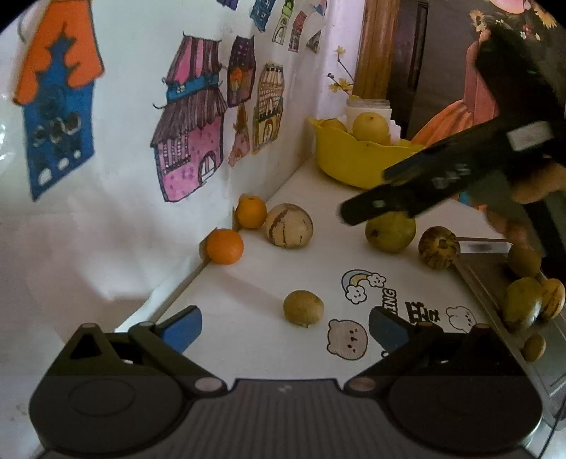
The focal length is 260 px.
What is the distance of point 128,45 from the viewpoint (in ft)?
0.26

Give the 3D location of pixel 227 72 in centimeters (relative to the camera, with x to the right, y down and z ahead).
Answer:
(-4.4, -13.0, 16.4)

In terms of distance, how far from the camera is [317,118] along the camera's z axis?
51.0 cm

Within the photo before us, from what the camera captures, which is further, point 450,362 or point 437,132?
point 437,132

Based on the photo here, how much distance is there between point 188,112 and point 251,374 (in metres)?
0.17

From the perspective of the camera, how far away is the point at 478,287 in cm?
25.2

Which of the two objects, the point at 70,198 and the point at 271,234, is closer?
the point at 70,198

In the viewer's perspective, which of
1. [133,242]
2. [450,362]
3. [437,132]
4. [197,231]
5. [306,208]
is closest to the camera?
[450,362]

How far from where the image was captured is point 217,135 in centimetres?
18.5

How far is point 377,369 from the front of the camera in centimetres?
6.6

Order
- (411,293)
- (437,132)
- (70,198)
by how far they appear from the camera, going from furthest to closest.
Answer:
(437,132)
(411,293)
(70,198)

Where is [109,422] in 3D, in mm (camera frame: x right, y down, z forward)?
(-38, 39, 37)

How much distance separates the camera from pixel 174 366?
6.5cm

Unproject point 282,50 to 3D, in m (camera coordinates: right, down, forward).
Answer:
(-0.003, -0.224, 0.243)

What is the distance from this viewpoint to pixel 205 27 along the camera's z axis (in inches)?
4.61

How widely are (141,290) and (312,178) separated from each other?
37.4cm

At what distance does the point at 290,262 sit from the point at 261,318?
76mm

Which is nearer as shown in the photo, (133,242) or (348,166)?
(133,242)

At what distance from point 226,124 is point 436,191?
0.16m

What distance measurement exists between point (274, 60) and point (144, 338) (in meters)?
0.28

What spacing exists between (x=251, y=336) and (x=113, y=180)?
0.437 feet

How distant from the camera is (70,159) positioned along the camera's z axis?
0.08 metres

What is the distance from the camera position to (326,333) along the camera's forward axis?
0.615 ft
